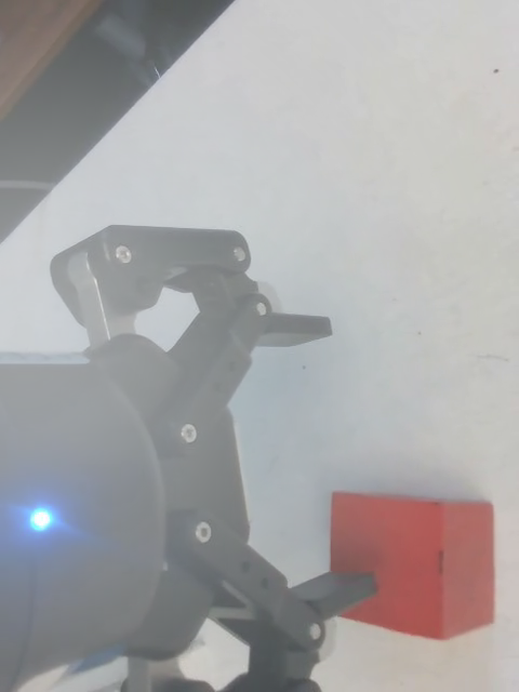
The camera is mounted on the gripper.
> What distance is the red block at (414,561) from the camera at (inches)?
Around 10 inches.
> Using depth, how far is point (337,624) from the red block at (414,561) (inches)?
Around 4 inches.
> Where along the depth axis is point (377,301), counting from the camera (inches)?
Around 13 inches.
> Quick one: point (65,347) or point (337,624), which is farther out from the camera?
Point (65,347).
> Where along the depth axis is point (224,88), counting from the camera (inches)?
Around 17 inches.
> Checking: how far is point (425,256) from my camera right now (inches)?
Around 13 inches.
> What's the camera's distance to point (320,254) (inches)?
Around 14 inches.
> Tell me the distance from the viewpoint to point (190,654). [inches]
Around 14 inches.
